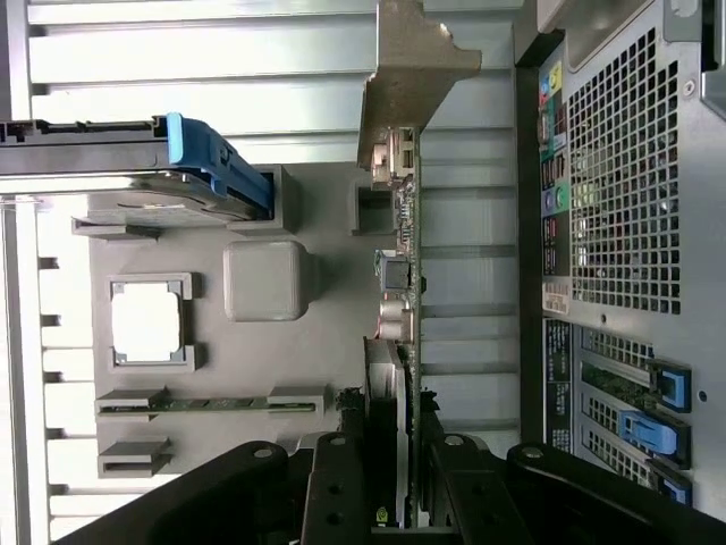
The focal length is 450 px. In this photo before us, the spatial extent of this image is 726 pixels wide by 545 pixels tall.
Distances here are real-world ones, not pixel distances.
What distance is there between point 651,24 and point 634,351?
13.5 centimetres

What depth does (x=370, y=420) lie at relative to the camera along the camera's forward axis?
0.128 metres

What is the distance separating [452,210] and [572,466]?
22.4cm

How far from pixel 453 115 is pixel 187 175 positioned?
0.202 metres

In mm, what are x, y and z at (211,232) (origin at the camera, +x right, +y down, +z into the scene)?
(-101, -31, 300)

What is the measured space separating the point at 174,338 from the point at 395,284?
0.196 m

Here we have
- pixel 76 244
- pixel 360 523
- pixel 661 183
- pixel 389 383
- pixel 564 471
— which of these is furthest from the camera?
pixel 76 244

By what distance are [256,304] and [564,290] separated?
18.2 cm

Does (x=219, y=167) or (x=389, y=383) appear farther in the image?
(x=219, y=167)

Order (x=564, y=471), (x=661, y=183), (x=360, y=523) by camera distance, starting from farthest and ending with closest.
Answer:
1. (x=661, y=183)
2. (x=564, y=471)
3. (x=360, y=523)

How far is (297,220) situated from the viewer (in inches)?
11.75

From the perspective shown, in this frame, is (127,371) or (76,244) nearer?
(127,371)

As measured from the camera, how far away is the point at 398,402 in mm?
126

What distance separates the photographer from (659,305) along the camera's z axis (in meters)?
0.172

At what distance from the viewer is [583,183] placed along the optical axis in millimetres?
230

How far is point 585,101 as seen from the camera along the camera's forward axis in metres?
0.225

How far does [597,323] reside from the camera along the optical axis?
0.719 feet

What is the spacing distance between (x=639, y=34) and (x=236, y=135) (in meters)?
0.236

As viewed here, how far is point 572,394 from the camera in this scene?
0.287 m

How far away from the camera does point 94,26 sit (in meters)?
0.307

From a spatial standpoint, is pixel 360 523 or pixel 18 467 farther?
pixel 18 467

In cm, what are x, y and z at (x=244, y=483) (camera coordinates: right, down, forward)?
(-2.4, 4.2, 9.2)

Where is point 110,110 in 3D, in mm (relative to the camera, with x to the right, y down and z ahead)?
(-175, -117, 308)
